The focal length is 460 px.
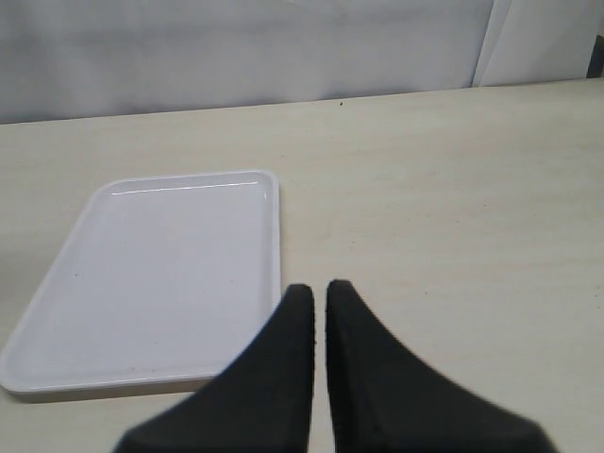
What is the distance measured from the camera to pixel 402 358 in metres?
0.078

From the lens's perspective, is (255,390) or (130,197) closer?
(255,390)

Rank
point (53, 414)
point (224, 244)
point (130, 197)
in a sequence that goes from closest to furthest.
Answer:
point (53, 414) < point (224, 244) < point (130, 197)

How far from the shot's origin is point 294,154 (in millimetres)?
588

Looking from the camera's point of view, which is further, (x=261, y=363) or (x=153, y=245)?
(x=153, y=245)

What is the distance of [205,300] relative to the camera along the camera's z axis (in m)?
0.382

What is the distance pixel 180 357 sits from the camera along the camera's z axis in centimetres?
33.8

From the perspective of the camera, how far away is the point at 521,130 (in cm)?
61.0

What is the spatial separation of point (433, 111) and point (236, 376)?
656 mm

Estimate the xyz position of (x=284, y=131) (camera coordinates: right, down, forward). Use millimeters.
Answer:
(-23, -106, 644)

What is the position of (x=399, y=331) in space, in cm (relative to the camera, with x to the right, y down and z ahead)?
(7.3, 9.2, 34.7)

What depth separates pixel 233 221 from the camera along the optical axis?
1.548ft

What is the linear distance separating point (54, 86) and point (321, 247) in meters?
0.514

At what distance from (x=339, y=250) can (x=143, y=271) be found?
0.176 meters

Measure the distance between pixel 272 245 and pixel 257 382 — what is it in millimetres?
355

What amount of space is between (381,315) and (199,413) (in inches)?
12.42

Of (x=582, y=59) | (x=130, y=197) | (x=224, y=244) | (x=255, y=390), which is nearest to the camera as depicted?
(x=255, y=390)

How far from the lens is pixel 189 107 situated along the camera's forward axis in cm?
72.8

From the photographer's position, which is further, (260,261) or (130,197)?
(130,197)

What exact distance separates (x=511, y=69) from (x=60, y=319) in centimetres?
69.2

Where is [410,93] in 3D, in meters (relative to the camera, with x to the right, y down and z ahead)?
(0.172, -0.180, 0.736)

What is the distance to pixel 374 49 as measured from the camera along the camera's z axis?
690mm

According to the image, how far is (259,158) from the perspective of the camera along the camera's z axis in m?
0.583
